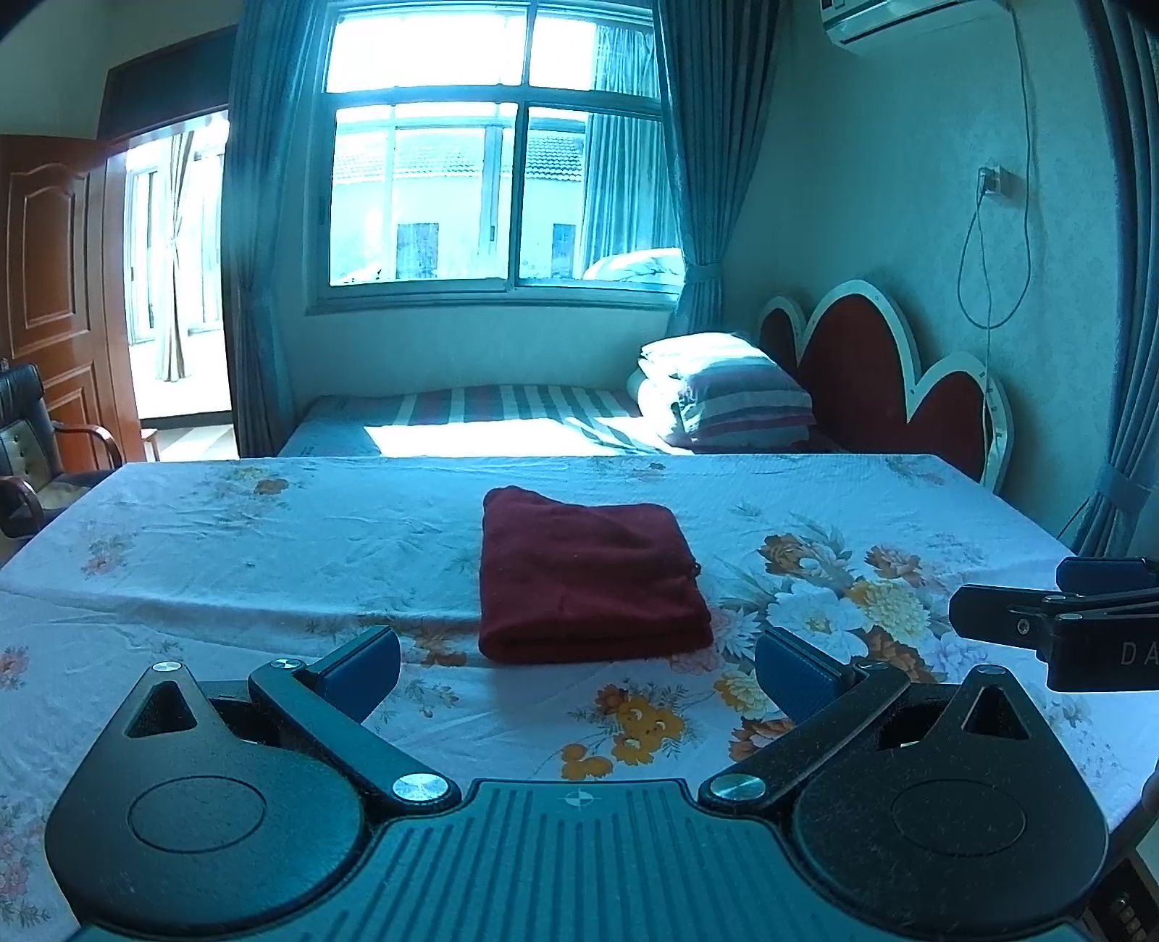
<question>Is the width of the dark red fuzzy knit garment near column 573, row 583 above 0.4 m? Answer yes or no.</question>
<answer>no</answer>
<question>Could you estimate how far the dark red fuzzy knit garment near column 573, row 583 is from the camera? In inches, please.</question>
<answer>21.6 in</answer>
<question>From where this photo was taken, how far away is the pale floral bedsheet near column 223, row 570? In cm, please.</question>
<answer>57.6 cm</answer>
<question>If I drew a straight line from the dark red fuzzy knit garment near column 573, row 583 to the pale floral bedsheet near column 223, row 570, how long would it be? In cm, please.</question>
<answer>44.4 cm</answer>
